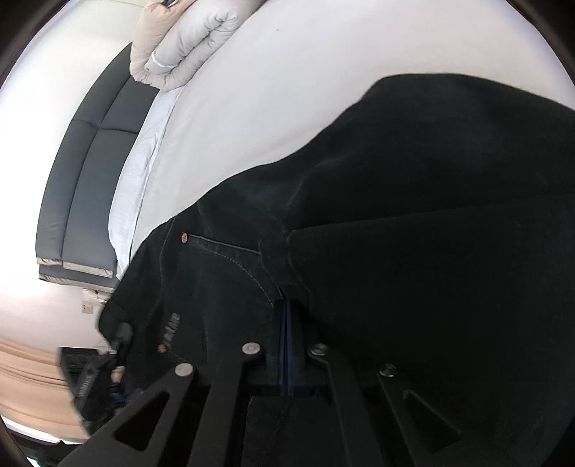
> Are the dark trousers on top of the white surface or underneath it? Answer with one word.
Top
> Tell me how far into the scene the white bed located at (287, 89) sits, measured from the camera.
18 cm
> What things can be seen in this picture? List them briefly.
Dark trousers, white sheet, rolled white bedding, grey panelled headboard, black gripper
> Which lies at the greater depth: the spot at (441, 154) or the spot at (330, 101)?
The spot at (330, 101)
> the spot at (107, 281) vs the spot at (222, 124), which is further away
The spot at (107, 281)
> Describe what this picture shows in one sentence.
A pair of dark trousers lies spread out on a white bed-like surface, with rolled white bedding and a grey panelled headboard in the background and parts of a black gripper in the foreground.
